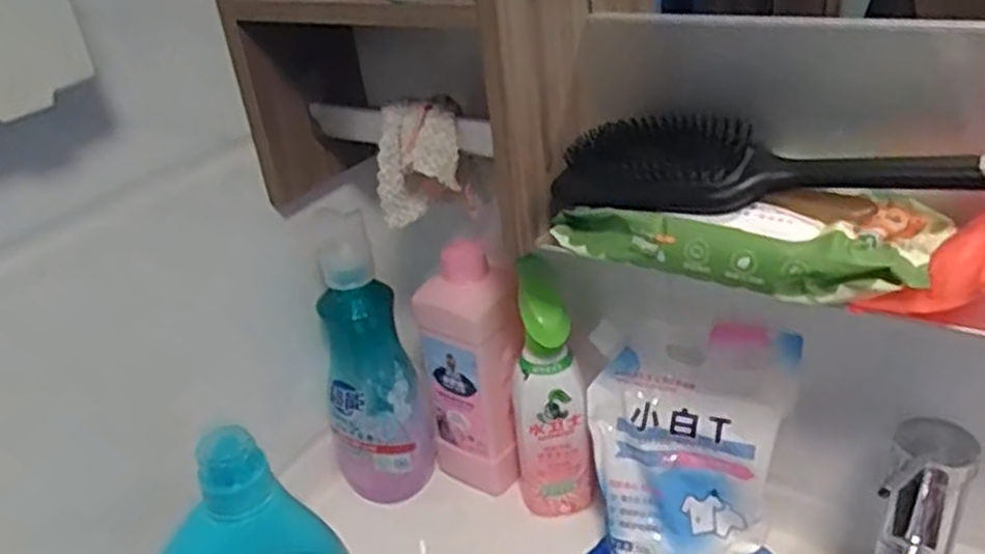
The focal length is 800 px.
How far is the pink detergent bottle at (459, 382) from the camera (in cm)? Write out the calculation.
Endpoints: (456, 238), (496, 495)
Real size ≈ 23.7 cm
Size in pixels = √((496 - 456)² + (495 - 238)²) = 260 px
Distance from the camera = focal length · real size / size in pixels = 800 · 23.7 / 260 = 72.9 cm
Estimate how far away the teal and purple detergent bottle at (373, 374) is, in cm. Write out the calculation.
Endpoints: (337, 210), (399, 502)
Real size ≈ 26.8 cm
Size in pixels = √((399 - 337)² + (502 - 210)²) = 299 px
Distance from the camera = focal length · real size / size in pixels = 800 · 26.8 / 299 = 71.7 cm
